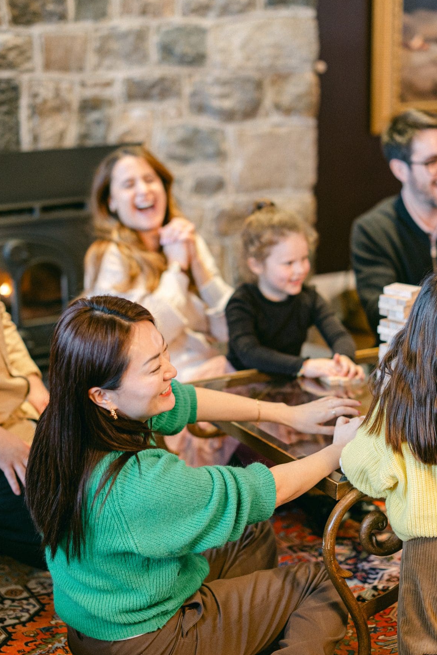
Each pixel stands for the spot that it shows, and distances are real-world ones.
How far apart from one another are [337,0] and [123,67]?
116cm

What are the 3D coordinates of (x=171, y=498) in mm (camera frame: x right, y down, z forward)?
(-89, 322, 1808)

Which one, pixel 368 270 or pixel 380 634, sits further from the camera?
pixel 368 270

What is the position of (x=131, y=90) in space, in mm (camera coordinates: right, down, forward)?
(-366, -1002, 4014)

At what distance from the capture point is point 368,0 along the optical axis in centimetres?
450

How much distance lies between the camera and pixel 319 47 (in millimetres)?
4484

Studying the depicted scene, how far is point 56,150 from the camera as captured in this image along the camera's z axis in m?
3.93

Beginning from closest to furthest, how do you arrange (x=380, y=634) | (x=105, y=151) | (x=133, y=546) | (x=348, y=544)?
(x=133, y=546)
(x=380, y=634)
(x=348, y=544)
(x=105, y=151)

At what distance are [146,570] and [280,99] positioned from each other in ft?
9.01

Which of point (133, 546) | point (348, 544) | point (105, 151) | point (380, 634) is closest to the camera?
point (133, 546)

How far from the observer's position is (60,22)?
3.82m

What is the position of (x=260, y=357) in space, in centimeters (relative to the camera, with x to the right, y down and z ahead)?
(12, 8, 268)

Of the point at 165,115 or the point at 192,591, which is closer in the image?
the point at 192,591

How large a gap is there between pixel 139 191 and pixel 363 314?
138 centimetres

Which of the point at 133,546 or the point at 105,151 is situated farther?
the point at 105,151

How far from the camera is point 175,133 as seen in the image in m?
4.12

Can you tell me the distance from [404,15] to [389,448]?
3187mm

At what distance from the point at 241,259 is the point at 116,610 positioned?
1.23m

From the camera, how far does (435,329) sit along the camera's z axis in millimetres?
1848

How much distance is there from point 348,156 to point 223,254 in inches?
36.5

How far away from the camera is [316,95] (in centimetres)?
425

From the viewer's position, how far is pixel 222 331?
129 inches

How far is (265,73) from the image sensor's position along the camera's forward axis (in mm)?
4101
